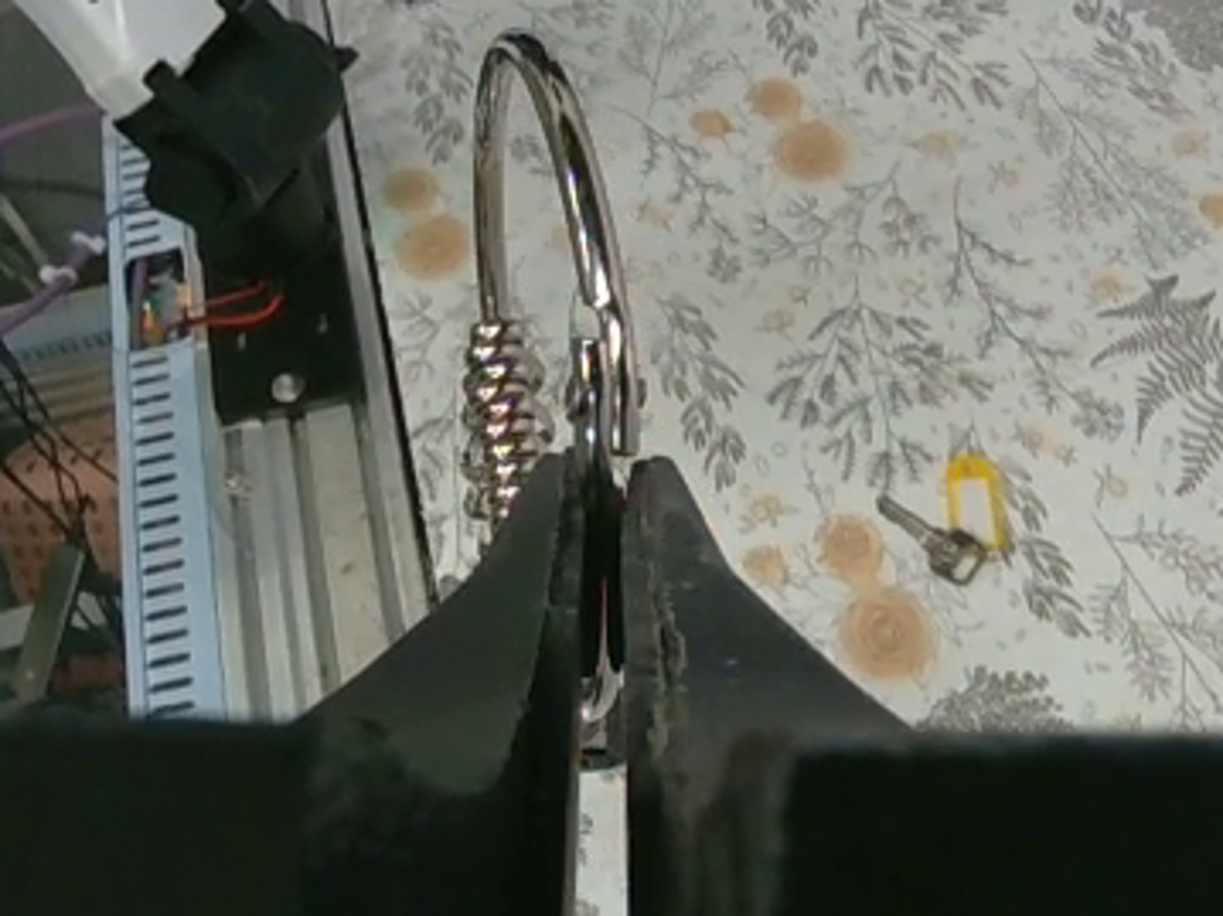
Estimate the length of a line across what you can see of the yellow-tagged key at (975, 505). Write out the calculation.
True size: about 3.9 cm
Endpoints: (969, 454), (979, 538)
Size in the image = sqrt((979 - 969)^2 + (538 - 454)^2) = 85 px
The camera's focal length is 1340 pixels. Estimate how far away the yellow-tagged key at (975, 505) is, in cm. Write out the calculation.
Depth = focal length * true size / size in the image = 1340 * 3.9 / 85 = 61.5 cm
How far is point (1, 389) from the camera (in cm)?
65.5
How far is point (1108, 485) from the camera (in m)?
0.594
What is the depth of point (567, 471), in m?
0.135
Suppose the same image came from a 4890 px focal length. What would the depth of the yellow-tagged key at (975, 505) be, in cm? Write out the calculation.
Depth = focal length * true size / size in the image = 4890 * 3.9 / 85 = 224.4 cm
